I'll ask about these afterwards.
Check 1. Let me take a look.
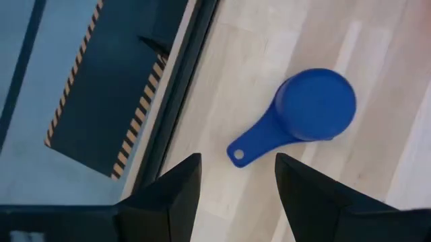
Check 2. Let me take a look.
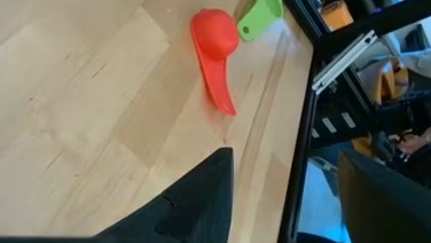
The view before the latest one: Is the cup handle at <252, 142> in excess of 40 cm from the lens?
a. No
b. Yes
a. No

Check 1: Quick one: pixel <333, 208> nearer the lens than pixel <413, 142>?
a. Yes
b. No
a. Yes

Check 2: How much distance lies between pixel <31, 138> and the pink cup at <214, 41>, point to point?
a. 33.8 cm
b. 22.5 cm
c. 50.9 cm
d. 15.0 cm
b. 22.5 cm

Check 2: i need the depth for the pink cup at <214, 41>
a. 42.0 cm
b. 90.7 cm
a. 42.0 cm

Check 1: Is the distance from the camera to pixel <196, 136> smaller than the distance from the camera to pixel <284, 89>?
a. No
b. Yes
a. No

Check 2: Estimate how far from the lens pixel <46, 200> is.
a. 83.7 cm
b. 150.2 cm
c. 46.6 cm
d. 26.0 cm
d. 26.0 cm

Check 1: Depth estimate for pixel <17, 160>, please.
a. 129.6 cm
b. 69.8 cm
a. 129.6 cm

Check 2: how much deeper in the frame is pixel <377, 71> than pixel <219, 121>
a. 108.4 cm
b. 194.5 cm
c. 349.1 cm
a. 108.4 cm

